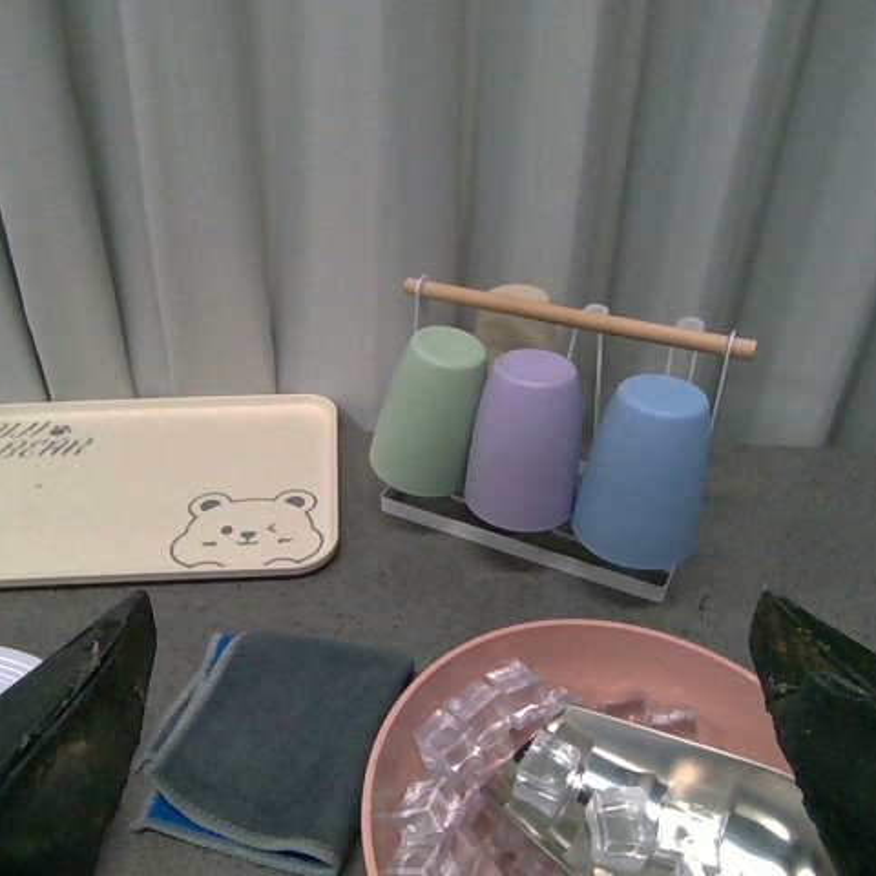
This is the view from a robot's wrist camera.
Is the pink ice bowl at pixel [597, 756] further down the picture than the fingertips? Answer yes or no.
yes
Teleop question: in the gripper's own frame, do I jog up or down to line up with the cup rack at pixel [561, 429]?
down
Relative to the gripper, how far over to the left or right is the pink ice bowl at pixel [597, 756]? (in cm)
right 8.5 cm
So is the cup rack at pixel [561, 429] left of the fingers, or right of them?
right
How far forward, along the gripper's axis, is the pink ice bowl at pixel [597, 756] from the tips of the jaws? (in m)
about 0.126 m
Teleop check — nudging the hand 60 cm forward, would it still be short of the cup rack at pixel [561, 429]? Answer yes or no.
no
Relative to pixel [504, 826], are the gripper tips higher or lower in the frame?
higher
